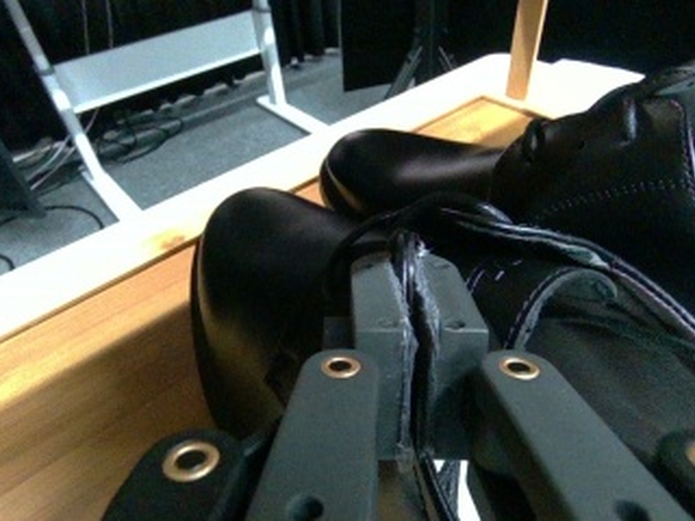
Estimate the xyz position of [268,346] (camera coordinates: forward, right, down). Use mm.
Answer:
(160, -27, 29)

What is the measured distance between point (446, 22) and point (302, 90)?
919 millimetres

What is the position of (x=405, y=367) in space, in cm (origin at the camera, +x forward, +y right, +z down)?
(7.9, 1.0, 1.8)

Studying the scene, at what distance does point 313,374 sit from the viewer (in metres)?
0.07

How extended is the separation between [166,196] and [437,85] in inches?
58.85

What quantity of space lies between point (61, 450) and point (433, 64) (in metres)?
1.50

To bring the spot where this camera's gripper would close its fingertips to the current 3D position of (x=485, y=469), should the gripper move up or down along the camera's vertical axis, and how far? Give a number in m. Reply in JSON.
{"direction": "down", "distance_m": 0.025}

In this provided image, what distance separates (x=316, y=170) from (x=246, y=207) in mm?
136

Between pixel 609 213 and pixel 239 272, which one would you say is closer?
pixel 609 213

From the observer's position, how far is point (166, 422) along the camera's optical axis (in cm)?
20.4

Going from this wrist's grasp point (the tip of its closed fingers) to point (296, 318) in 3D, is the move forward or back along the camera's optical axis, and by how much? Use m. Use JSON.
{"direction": "forward", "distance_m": 0.037}

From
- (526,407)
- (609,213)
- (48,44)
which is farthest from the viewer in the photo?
(48,44)

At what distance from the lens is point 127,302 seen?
0.849ft

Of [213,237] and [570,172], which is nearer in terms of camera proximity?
[570,172]

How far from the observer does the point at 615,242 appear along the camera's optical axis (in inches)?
5.35

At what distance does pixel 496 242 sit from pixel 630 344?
42 millimetres

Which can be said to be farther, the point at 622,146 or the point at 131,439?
the point at 131,439

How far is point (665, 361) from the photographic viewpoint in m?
0.11

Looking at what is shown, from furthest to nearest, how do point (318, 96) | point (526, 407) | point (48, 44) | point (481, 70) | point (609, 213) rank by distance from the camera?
point (318, 96)
point (48, 44)
point (481, 70)
point (609, 213)
point (526, 407)

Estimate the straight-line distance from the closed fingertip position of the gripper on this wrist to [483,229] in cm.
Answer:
2.9

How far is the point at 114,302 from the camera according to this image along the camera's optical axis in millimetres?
259

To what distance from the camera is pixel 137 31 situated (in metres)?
1.87

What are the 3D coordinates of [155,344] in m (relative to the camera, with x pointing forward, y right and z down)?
(0.237, -0.096, 0.042)

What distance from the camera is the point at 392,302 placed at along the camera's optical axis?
8.7cm

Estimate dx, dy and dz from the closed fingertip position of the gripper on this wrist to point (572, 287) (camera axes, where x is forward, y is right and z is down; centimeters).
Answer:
(0.9, 4.7, 0.0)

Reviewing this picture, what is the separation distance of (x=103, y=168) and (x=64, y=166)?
0.15 meters

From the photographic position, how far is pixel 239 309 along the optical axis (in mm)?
178
